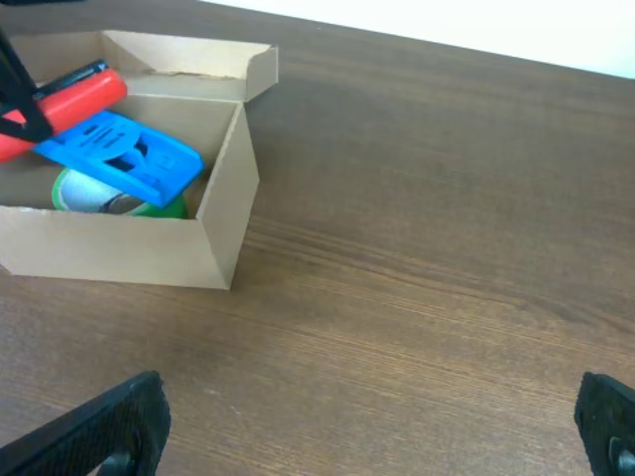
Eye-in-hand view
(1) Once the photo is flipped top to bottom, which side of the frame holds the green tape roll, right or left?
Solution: left
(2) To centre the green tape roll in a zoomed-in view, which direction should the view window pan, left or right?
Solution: left
